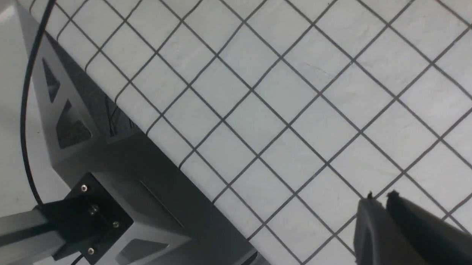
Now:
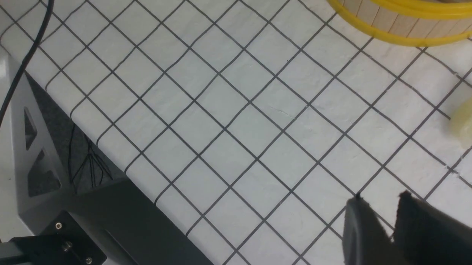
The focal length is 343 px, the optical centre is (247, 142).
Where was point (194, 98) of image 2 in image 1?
[217, 53]
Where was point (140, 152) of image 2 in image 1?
[160, 114]
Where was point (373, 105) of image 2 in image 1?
[435, 63]
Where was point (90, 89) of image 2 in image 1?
[102, 42]
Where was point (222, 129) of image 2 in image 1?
[249, 90]
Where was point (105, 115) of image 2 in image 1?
[120, 71]
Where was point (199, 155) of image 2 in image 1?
[224, 120]
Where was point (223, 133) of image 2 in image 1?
[249, 95]
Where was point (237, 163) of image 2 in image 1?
[266, 130]
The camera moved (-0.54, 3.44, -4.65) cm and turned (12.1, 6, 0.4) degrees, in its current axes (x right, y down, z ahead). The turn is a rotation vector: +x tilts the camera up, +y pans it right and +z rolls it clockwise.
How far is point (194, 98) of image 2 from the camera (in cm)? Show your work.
In image 1: (217, 53)
Lens distortion: small
Corrected for the turn = (217, 53) rotated by (-12.1, -6, -0.4) degrees = (181, 127)
Parallax in y = 127 - 98 = 29 px
Pixels from centre = 127 - 142 = -15 px
Depth = (focal length × move down - pixels from centre × move ahead) / parallax = (343 × 3.44 - (-15) × (-4.65)) / 29 = (1179.92 - 69.75) / 29 = 1110.17 / 29 = 38.3 cm
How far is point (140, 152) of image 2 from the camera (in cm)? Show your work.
In image 1: (160, 114)
Lens distortion: small
Corrected for the turn = (160, 114) rotated by (-12.1, -6, -0.4) degrees = (120, 188)
Parallax in y = 188 - 152 = 36 px
Pixels from centre = 188 - 142 = 46 px
Depth = (focal length × move down - pixels from centre × move ahead) / parallax = (343 × 3.44 - 46 × (-4.65)) / 36 = (1179.92 - (-213.9)) / 36 = 1393.82 / 36 = 38.7 cm
